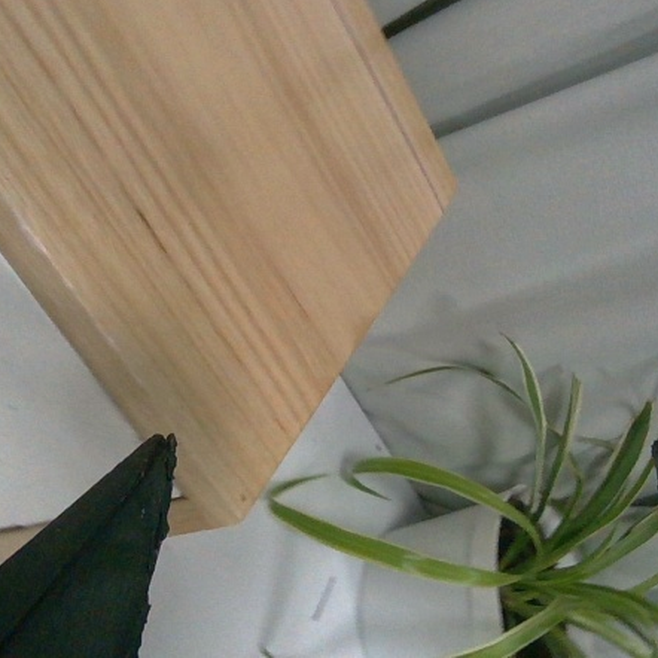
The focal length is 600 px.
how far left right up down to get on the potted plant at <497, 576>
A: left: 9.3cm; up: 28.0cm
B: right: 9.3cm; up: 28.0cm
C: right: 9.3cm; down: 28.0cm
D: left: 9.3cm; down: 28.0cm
C
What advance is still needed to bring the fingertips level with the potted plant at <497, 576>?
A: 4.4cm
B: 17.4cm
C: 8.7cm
B
